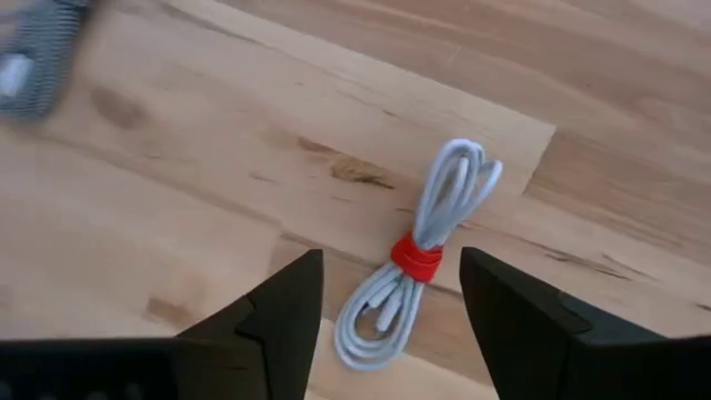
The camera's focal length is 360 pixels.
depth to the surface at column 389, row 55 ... 16.0 centimetres
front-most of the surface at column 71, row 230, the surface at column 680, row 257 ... the surface at column 680, row 257
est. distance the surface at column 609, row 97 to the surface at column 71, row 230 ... 28.9 centimetres
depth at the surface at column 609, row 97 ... 14.8 centimetres
